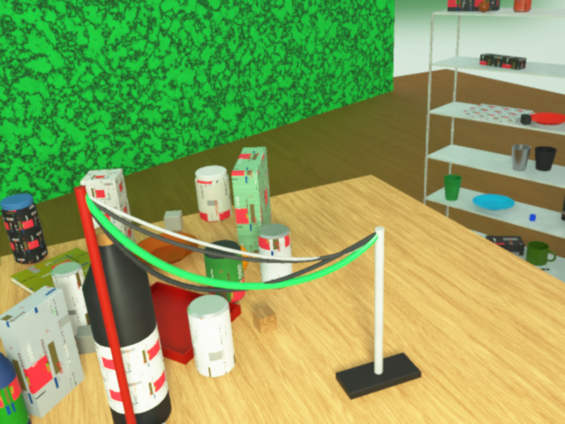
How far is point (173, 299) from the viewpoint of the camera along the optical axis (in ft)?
3.81

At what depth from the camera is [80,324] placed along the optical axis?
41.55 inches

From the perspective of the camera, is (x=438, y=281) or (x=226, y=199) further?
(x=226, y=199)

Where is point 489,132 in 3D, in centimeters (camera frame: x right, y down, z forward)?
(160.7, -62.0, 444.6)

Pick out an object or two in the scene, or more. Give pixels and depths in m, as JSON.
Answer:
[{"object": "box", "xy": [251, 195], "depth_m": 1.269}, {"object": "block", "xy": [85, 340], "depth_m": 1.006}]

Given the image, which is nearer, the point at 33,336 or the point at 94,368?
the point at 33,336

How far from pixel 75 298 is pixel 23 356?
211 mm

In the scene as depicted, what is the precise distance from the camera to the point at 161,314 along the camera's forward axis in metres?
1.11

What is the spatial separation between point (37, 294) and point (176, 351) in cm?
25.7

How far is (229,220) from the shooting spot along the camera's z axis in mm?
1503

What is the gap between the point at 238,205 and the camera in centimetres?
128.1

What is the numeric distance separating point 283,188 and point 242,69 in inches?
53.49

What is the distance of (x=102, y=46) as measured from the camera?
3682mm

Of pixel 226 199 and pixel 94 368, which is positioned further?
pixel 226 199

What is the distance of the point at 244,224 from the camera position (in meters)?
1.30

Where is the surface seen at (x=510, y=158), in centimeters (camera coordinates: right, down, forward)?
(103.9, -24.3, 260.7)

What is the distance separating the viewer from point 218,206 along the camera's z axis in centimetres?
147.5

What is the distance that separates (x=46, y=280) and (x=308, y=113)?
4125mm
